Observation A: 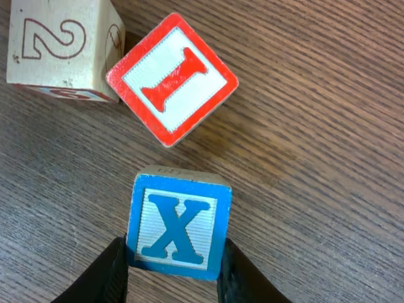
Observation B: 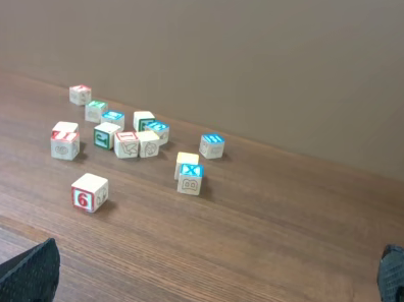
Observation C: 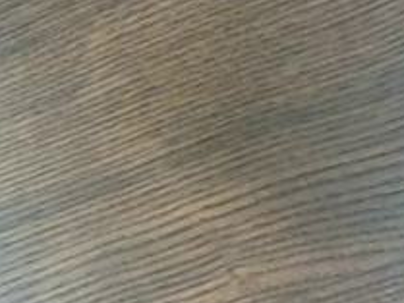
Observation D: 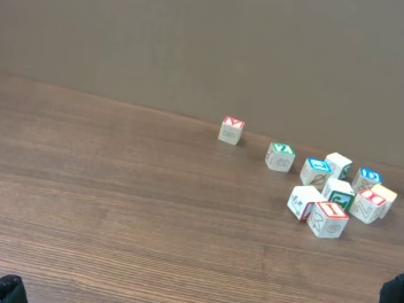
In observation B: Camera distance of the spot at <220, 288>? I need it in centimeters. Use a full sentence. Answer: The camera sees the spot at <220, 288> at a depth of 32.0 cm.
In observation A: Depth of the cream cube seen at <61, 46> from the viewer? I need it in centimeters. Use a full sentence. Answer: Relative to the camera, the cream cube seen at <61, 46> sits at a depth of 7.9 cm.
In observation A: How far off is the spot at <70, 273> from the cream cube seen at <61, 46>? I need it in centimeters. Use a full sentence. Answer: The segment joining the cream cube seen at <61, 46> and the spot at <70, 273> has a length of 9.2 cm.
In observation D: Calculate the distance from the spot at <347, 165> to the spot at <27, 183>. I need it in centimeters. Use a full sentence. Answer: The spot at <27, 183> lies at a distance from the spot at <347, 165> of about 42.0 cm.
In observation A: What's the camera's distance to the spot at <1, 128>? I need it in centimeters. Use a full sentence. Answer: The estimated depth of the spot at <1, 128> from the camera is 10.8 cm.
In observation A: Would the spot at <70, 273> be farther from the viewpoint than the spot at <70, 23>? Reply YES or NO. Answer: YES
